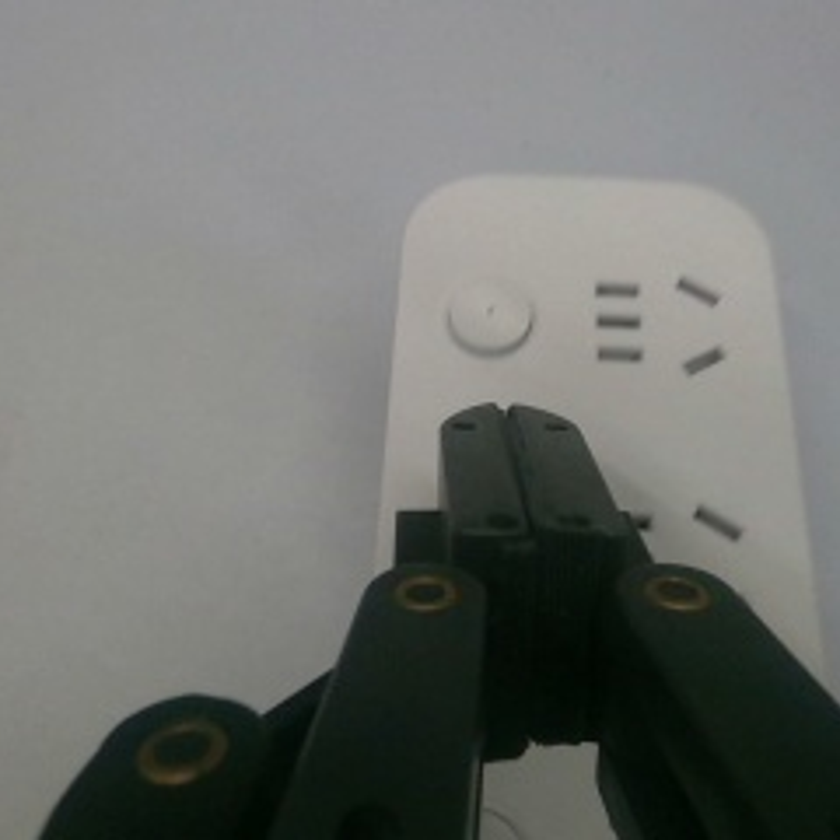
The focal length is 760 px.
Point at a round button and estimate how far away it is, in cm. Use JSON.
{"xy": [488, 320], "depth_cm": 12.8}
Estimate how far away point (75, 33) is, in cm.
19.9
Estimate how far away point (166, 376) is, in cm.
16.2
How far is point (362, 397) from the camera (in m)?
0.160
